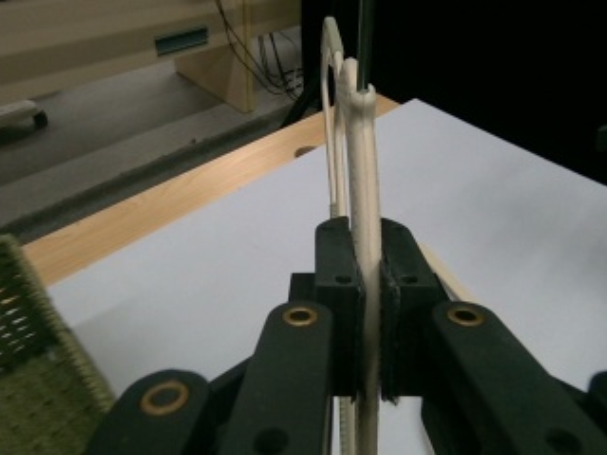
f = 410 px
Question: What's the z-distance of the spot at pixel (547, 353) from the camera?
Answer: About 37.6 centimeters from the camera.

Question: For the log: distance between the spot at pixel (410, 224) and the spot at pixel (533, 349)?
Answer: They're about 18.7 centimeters apart.

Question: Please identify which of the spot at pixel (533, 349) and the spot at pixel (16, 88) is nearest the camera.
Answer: The spot at pixel (533, 349), by the look of it.

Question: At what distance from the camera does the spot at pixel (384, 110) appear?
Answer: It's 71.8 centimeters away.

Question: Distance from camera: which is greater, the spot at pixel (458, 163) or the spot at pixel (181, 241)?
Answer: The spot at pixel (458, 163) is the farther one.

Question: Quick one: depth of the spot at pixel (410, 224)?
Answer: It's about 49.4 centimeters away.

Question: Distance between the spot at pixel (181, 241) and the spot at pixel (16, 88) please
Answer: Best guess: 111.1 centimeters.

